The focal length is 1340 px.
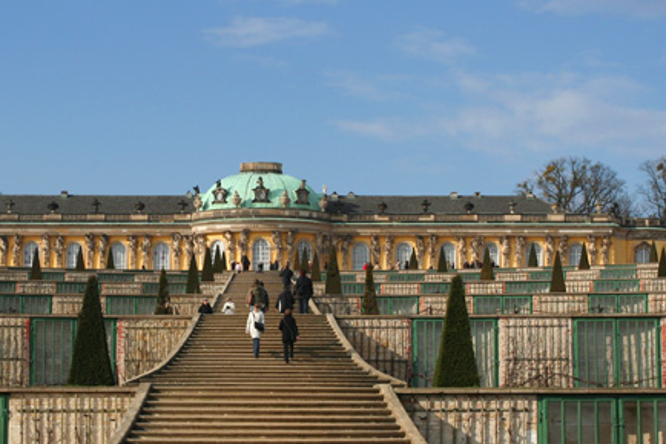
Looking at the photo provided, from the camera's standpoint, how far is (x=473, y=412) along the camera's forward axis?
18666mm

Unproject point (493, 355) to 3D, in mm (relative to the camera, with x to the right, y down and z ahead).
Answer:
(3055, 2554, 25800)

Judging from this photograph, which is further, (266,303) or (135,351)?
(266,303)

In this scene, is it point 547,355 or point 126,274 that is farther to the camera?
point 126,274

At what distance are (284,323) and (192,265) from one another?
2522 centimetres

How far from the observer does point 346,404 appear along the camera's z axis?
19746 millimetres

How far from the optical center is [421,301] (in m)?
33.4

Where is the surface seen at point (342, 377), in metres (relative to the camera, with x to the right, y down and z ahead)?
(0.16, 2.49, 21.57)

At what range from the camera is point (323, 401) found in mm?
19898

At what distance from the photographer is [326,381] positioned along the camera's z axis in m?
21.2

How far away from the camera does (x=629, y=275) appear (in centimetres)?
5112

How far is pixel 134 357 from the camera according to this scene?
2548 cm

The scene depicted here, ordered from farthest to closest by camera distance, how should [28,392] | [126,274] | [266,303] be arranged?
[126,274]
[266,303]
[28,392]

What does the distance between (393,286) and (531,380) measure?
1852cm

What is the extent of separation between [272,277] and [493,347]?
102 ft

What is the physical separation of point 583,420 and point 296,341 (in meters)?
8.51

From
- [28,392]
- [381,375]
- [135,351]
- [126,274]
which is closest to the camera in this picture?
[28,392]

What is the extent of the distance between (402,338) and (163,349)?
4671 millimetres

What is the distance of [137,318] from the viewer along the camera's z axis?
2577 cm

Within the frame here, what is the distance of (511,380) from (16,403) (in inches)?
426

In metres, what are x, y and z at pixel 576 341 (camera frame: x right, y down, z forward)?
(4.57, 2.26, 25.53)

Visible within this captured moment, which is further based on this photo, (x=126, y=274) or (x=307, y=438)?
(x=126, y=274)

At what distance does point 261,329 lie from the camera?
2397 centimetres
